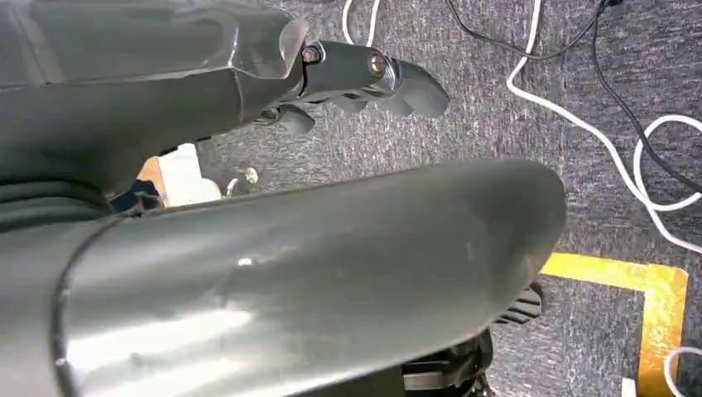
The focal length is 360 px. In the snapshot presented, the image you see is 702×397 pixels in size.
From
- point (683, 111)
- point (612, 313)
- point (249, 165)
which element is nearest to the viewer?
point (683, 111)

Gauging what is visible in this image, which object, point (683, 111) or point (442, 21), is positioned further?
point (442, 21)

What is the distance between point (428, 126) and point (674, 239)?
398 mm

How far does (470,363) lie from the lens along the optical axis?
266mm

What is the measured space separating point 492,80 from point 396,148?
0.22m

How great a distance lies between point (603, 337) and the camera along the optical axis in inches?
22.41

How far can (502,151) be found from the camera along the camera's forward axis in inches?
23.09

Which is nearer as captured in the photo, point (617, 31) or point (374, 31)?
point (617, 31)

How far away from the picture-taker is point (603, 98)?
483 millimetres

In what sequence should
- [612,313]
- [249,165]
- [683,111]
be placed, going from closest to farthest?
[683,111], [612,313], [249,165]

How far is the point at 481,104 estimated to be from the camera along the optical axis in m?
0.59

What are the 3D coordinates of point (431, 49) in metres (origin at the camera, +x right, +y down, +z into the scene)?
(0.129, -0.261, 0.610)

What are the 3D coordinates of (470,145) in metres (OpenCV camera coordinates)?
(0.198, -0.095, 0.616)

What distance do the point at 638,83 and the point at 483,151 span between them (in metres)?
0.22

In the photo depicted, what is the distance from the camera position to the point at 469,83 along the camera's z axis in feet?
1.93

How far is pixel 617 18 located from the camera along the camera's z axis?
450mm

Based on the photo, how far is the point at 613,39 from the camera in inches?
18.08

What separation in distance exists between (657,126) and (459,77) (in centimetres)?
28.3

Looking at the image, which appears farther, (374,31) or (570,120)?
(374,31)

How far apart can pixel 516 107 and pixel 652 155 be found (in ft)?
0.62

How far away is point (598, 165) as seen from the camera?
0.51m

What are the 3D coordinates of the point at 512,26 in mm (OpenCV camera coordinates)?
(232, -261, 525)

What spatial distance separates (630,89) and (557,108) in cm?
9.4
